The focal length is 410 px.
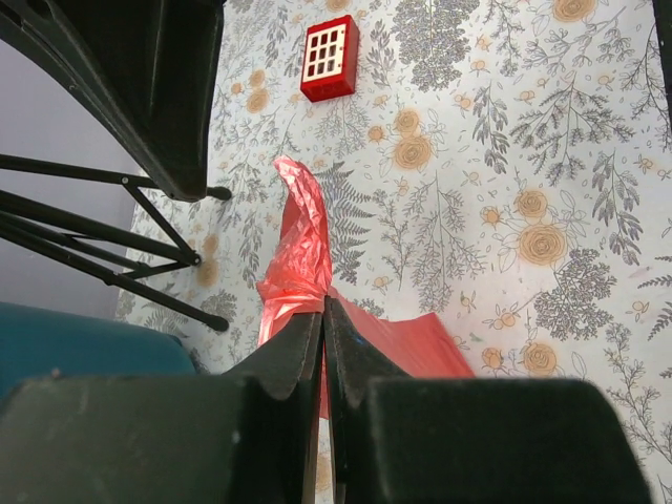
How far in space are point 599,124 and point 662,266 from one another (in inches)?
5.66

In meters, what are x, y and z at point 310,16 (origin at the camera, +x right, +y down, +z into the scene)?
(-0.026, -0.351, 0.599)

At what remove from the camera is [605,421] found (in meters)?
0.031

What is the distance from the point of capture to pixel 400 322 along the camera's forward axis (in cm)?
42.8

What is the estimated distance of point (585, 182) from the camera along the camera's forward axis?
15.02 inches

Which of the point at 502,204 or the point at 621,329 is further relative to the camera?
the point at 502,204

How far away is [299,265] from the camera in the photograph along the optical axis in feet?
0.483

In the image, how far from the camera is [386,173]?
0.479m

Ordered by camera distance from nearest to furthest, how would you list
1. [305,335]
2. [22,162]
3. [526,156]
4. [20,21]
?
[305,335], [20,21], [22,162], [526,156]

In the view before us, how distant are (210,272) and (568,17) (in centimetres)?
51.5

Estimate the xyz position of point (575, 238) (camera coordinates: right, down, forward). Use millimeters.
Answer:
(227, -16, 374)

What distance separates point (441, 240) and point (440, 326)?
0.289ft

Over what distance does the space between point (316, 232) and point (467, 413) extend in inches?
4.79

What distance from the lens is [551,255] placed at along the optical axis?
0.380m

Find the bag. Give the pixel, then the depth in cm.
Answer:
(299,252), 15.0 cm

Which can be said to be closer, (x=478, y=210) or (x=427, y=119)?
(x=478, y=210)

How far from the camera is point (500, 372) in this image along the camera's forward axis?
0.377 meters

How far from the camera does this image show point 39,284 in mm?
560
